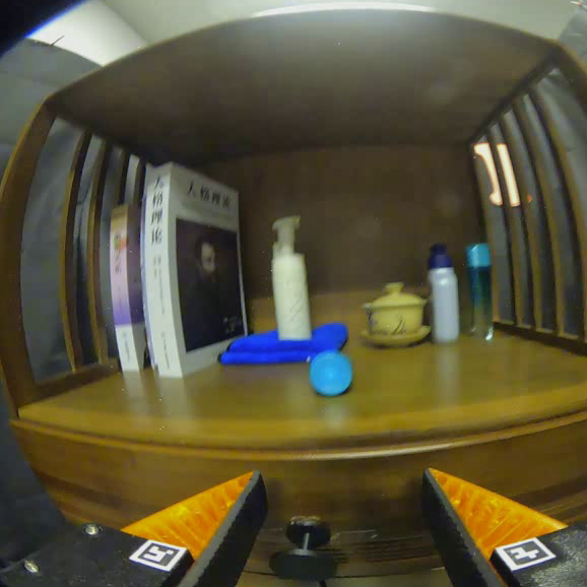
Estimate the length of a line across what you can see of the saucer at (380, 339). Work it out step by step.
Actual size: about 7.6 cm
Opposite edges: (365, 340), (428, 334)
Apparent size = sqrt((428 - 365)^2 + (340 - 334)^2) = 63 px
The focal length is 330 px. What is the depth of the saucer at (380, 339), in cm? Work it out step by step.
Depth = focal length * actual size / apparent size = 330 * 7.6 / 63 = 39.8 cm
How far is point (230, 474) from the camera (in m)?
0.165
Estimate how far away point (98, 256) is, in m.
0.310
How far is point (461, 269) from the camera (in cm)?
48.9
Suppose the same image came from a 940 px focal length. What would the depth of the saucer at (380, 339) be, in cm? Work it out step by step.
Depth = focal length * actual size / apparent size = 940 * 7.6 / 63 = 113.4 cm
